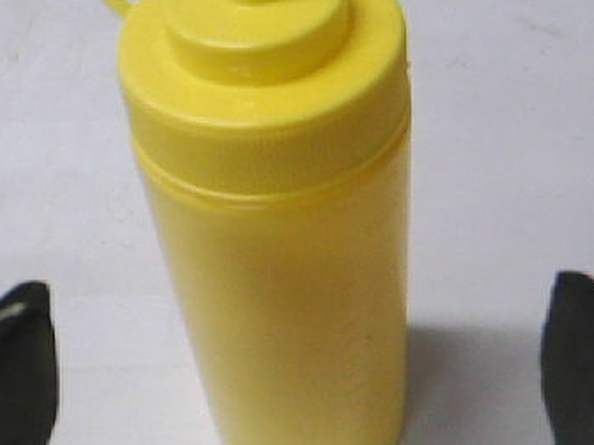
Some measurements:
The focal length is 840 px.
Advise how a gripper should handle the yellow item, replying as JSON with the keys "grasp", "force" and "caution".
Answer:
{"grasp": "close the fingers around the sides of the body, below the cap", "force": "gentle", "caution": "keep it upright and avoid squeezing hard, as the soft plastic may deform or push out any contents"}
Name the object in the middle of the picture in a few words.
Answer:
A yellow plastic squeeze bottle
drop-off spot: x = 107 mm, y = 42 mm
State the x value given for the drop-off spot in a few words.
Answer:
107 mm
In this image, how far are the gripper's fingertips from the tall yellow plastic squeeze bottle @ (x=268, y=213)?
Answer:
Around 5.3 cm
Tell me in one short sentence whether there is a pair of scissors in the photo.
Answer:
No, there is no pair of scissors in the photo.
